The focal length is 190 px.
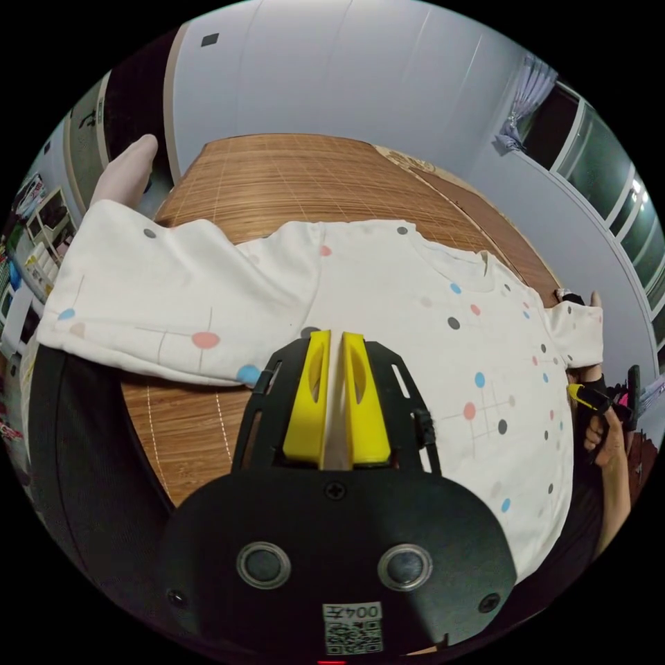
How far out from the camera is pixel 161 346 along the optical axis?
111mm

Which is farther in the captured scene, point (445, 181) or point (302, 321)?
point (445, 181)

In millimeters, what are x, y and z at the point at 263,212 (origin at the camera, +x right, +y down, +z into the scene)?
(-120, -212, 274)

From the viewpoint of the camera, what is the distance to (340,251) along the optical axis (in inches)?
9.76

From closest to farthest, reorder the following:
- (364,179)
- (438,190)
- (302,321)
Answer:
(302,321)
(364,179)
(438,190)

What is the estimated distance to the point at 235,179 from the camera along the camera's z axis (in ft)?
1.084

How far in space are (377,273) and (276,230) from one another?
0.162 metres

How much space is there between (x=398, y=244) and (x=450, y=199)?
1.901 ft

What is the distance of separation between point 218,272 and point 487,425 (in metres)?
0.363

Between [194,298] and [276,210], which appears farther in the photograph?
[276,210]

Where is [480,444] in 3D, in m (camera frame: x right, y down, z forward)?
(0.176, 0.127, 0.179)

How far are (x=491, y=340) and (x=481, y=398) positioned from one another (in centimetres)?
10.9

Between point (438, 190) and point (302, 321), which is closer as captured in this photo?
point (302, 321)

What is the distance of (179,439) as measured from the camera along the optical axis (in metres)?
0.126

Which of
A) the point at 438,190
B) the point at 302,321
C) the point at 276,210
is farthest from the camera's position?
the point at 438,190

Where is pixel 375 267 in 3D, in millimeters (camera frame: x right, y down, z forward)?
(55, -99, 255)

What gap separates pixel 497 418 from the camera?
199 millimetres

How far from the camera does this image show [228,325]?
0.152 meters

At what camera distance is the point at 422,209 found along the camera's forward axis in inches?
16.61

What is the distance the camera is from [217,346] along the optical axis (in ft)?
0.435

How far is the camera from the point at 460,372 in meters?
0.217

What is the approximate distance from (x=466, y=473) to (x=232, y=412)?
25.3 centimetres

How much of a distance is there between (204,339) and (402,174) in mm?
862
